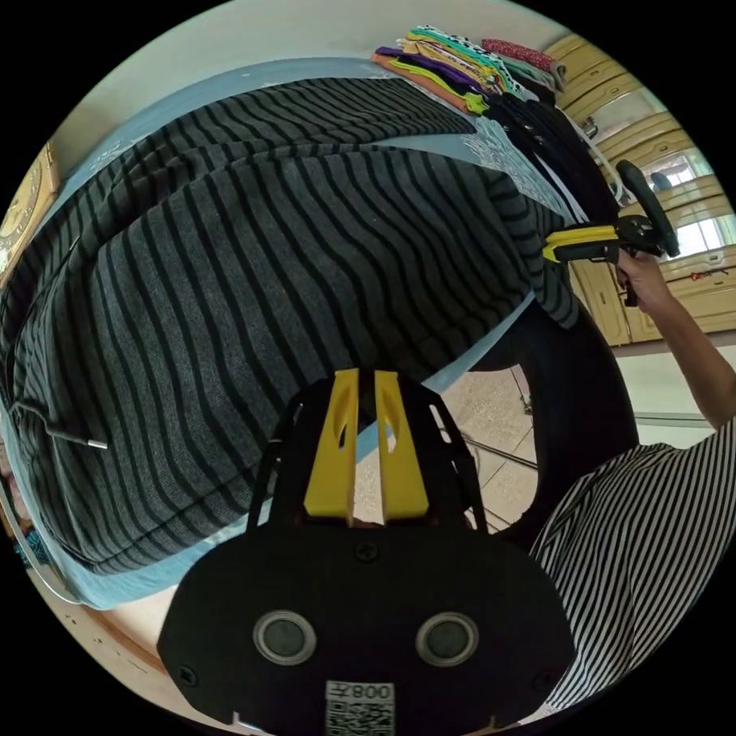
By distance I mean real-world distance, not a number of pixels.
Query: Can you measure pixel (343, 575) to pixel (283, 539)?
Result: 1.8 cm.
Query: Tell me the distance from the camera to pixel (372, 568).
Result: 4.1 cm.
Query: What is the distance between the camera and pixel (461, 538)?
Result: 4.7 cm.
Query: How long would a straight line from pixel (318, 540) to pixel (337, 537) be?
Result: 0.5 cm.
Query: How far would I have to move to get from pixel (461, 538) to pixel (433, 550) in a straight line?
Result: 0.9 cm.
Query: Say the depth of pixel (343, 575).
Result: 3.9 cm.
